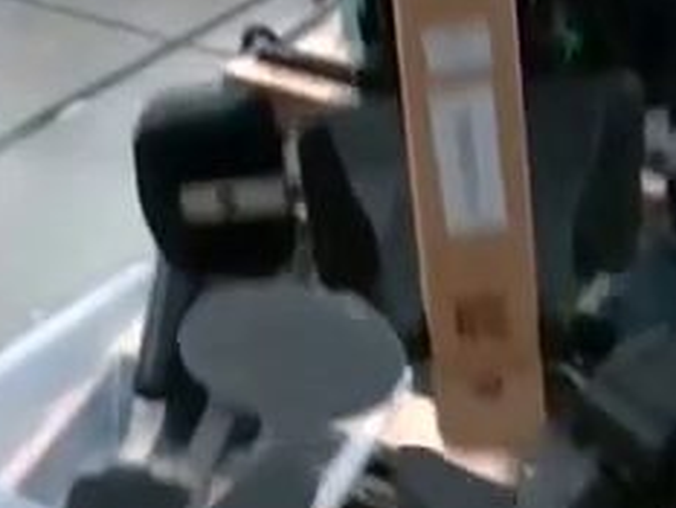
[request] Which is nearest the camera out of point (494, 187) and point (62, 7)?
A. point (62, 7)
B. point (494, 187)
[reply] B
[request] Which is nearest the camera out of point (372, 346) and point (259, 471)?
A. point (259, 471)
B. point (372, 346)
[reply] A
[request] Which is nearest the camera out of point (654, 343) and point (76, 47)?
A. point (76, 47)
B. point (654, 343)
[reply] B
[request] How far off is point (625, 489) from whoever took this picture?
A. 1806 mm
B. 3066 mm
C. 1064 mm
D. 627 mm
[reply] D
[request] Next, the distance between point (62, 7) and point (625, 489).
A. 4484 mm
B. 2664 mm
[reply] A
